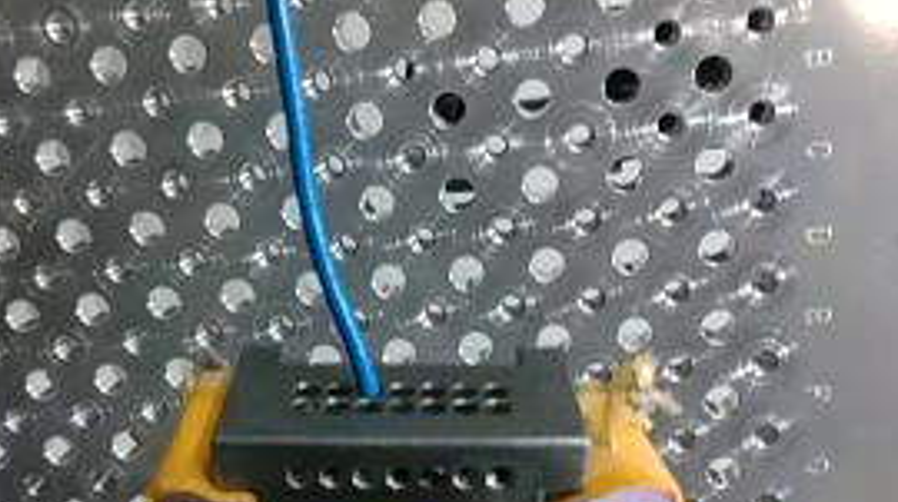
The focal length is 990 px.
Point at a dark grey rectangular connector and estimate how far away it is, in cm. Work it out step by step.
Pixel: (470, 440)
Edge pixels: (221, 428), (583, 428)
Apparent size = 583 - 221 = 362 px
Actual size ≈ 4.4 cm
Depth = focal length × actual size / apparent size = 990 × 4.4 / 362 = 12.0 cm
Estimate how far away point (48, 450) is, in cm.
28.1
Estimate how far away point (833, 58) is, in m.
0.220
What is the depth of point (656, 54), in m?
0.223
